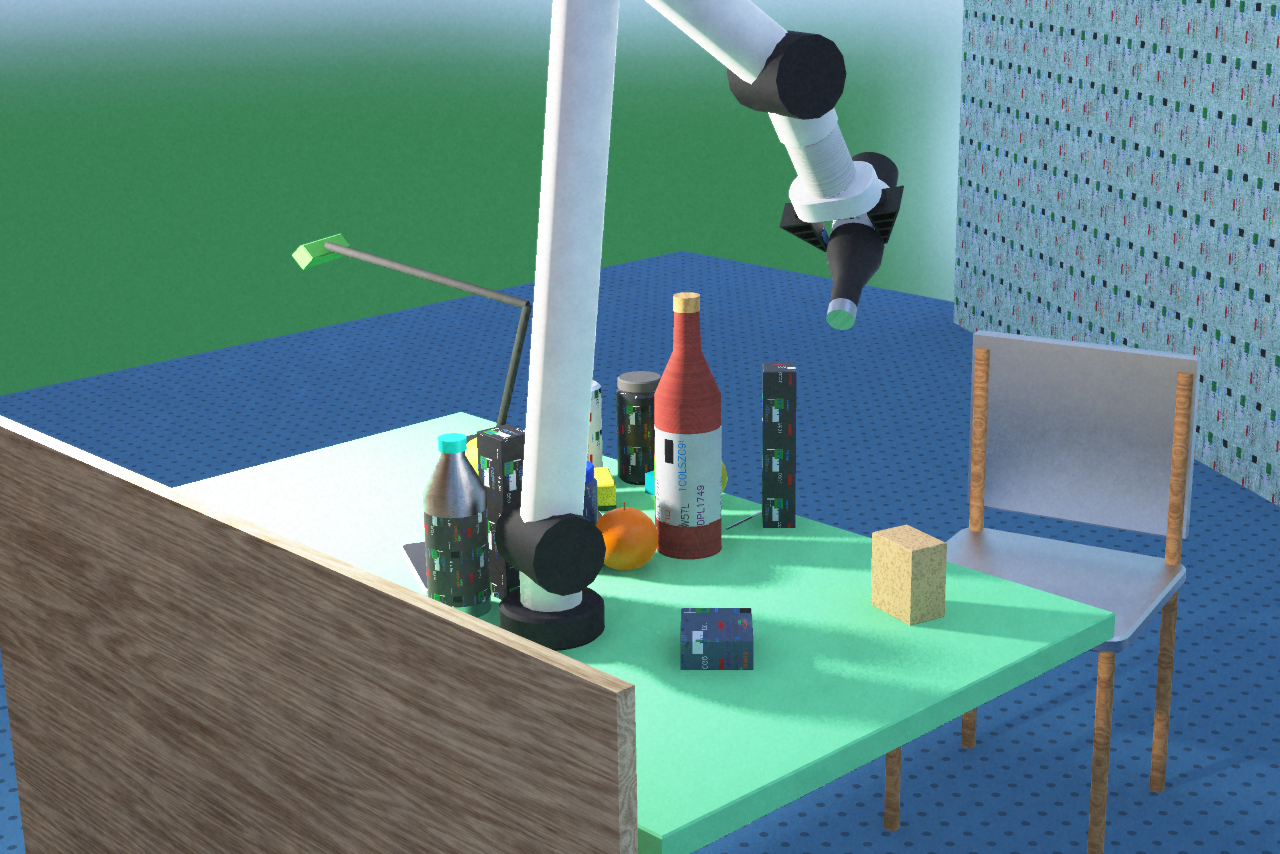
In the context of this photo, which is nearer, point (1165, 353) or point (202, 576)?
point (202, 576)

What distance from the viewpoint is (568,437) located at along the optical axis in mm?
1889

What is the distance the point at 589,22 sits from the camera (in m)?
1.790

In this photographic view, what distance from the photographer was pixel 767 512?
225.8cm

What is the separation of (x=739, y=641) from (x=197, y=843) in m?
0.655

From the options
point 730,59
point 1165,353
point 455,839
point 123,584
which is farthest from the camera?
point 1165,353

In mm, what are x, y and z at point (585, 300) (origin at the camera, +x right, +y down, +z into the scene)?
(-54, -124, 1860)

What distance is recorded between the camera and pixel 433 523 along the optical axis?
1.982m

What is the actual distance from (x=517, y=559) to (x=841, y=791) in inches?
72.83

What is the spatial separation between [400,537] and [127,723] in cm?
37.7

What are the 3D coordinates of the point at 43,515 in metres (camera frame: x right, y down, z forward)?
(-0.681, 0.101, 2.163)

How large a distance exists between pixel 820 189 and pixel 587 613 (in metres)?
0.499

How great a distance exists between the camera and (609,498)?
2.329 metres

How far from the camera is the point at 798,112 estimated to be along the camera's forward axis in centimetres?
185.6

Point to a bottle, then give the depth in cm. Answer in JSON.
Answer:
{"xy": [457, 531], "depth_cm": 197.8}

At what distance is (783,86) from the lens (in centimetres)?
184.0

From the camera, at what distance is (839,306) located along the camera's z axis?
196.5 cm

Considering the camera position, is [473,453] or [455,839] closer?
[455,839]
